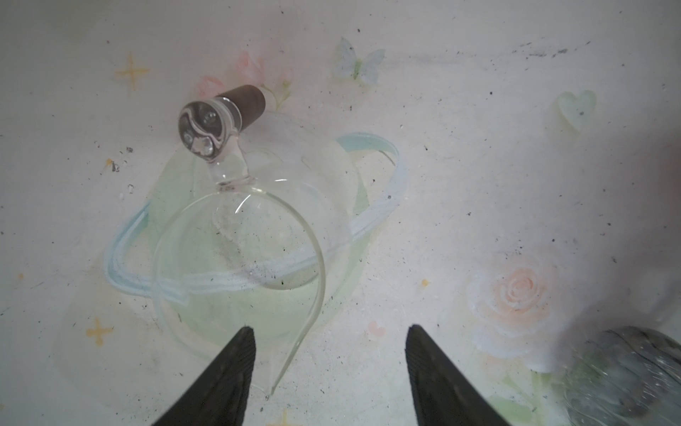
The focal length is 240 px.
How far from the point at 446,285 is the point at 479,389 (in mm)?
96

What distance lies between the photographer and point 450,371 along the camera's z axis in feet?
0.230

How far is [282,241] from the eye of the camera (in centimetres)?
21.3

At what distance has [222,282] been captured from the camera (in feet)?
0.704

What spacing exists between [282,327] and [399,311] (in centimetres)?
10.7

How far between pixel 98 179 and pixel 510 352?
39.8 cm

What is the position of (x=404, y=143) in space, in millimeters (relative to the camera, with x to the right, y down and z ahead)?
(64, -51, 211)

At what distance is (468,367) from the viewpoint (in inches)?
8.62

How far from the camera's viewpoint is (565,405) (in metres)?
0.220

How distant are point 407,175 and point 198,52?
0.679 feet

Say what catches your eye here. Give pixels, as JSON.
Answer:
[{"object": "clear handled dripper", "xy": [239, 240]}]

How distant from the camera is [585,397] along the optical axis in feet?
0.639

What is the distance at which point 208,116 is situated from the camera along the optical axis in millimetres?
106

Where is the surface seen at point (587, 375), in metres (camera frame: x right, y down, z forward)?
(0.209, 0.130, 0.196)

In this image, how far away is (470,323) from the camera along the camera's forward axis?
0.713ft
